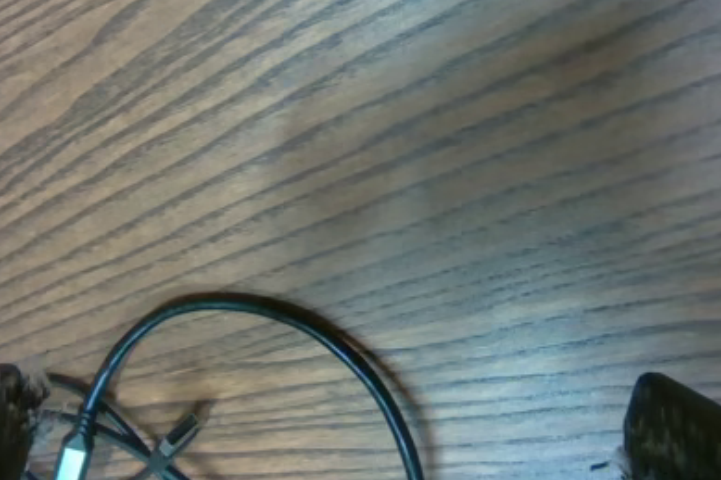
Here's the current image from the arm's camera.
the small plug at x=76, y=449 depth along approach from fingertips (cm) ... 8.3
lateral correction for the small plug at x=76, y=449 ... left
